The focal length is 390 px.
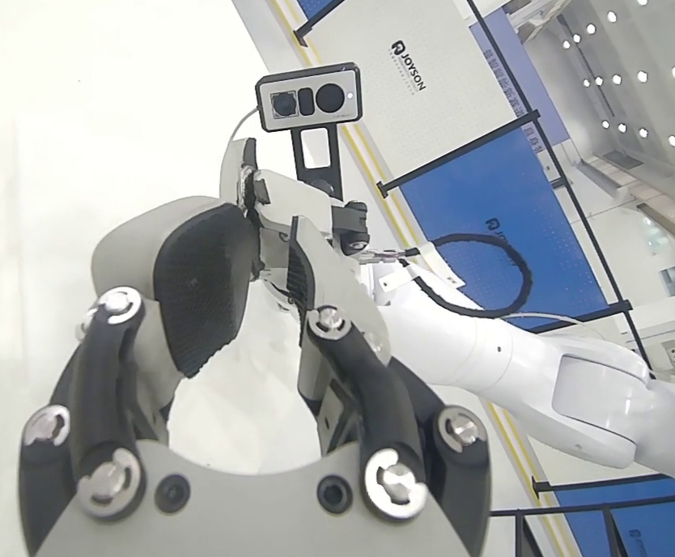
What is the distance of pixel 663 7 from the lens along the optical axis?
4715mm

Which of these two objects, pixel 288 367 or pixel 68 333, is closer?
pixel 68 333

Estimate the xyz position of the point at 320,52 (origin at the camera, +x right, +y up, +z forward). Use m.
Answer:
(-0.105, 1.673, 2.708)

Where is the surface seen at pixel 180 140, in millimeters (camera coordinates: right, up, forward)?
(-169, 150, 387)

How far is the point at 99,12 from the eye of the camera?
12.84 inches

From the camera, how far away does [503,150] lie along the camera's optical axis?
2.657 m

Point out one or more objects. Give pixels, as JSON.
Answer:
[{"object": "key", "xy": [244, 178]}]

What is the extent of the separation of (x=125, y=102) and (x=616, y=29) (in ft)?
24.550

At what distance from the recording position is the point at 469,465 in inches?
3.15

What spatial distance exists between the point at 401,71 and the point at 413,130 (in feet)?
1.362

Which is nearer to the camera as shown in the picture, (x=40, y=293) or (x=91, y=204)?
(x=40, y=293)

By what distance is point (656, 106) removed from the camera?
18.369ft

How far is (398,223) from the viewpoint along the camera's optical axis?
305.0 centimetres

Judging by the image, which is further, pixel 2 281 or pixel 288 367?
pixel 288 367

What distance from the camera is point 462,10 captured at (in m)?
2.360

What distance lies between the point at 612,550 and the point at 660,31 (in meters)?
6.070

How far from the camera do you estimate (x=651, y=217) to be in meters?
5.703

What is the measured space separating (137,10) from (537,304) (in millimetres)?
3148
